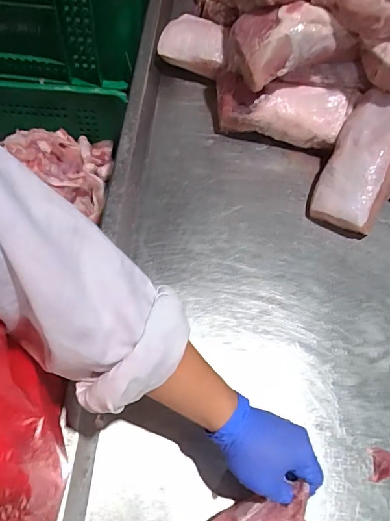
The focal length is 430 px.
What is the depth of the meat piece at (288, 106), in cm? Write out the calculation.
Edges: (216, 93), (351, 111)
Actual span ≈ 23.9 cm
Span in pixels = √((351 - 216)² + (111 - 93)²) = 136 px
Depth = focal length × actual span / span in pixels = 430 × 23.9 / 136 = 75.6 cm
